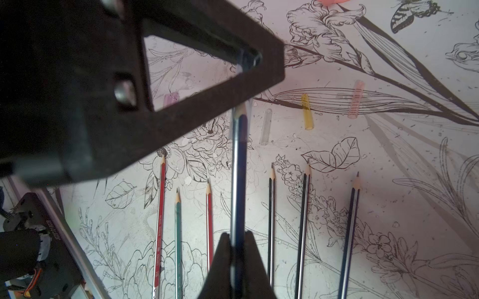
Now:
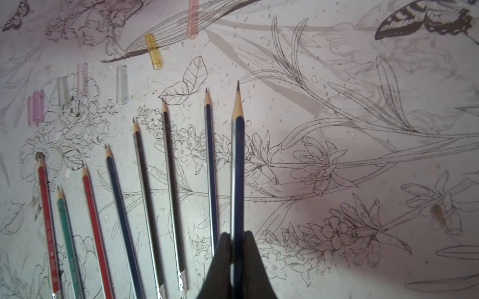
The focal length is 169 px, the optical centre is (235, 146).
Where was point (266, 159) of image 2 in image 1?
[409, 268]
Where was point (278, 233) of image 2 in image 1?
out of view
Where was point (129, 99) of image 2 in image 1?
[269, 143]
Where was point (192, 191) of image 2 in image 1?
[321, 260]
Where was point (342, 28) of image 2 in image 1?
out of view
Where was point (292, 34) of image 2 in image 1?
[462, 162]
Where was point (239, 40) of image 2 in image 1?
[401, 142]
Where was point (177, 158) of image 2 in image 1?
[310, 221]
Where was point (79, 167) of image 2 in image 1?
[202, 180]
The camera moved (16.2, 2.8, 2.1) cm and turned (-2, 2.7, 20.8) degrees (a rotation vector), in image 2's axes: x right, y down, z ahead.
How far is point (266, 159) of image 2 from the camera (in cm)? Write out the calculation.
Match in image 1: (409, 268)
Lens distortion: small, but non-square pixels can throw off triangulation
Depth ≈ 15.5 cm
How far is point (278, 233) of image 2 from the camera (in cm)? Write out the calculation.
Match in image 1: out of view, so can't triangulate
Depth ≈ 14.4 cm
